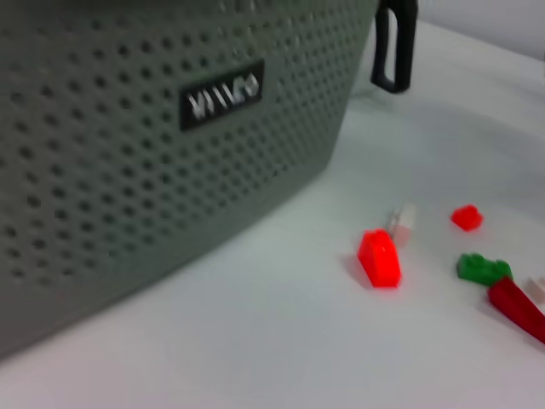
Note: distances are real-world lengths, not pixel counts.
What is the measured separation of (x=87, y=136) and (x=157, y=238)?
0.075m

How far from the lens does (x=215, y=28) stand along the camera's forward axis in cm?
22.3

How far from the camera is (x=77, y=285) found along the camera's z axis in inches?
9.34

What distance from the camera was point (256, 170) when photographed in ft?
0.999

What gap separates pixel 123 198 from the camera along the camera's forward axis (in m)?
0.231

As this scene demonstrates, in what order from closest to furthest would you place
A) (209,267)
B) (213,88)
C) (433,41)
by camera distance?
(213,88) < (209,267) < (433,41)

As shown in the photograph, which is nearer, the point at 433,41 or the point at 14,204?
the point at 14,204

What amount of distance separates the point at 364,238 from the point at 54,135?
202 mm

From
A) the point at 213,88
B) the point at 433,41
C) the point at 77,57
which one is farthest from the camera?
the point at 433,41

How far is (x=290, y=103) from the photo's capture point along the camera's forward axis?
302mm

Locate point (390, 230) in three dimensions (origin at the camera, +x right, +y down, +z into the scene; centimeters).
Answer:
(8.5, 1.5, 35.9)

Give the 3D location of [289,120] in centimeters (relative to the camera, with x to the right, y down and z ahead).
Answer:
(1.4, -5.3, 31.1)

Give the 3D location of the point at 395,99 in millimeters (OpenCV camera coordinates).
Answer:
(142, -120, 574)

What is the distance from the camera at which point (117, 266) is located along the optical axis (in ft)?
0.818

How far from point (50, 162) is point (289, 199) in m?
0.205

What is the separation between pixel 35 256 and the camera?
21.2cm

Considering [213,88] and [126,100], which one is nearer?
[126,100]

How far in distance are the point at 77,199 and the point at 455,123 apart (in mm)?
441

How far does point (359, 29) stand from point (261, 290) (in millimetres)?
177

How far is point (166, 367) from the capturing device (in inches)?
9.67

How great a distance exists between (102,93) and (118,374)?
0.127 m

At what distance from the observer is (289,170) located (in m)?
0.343
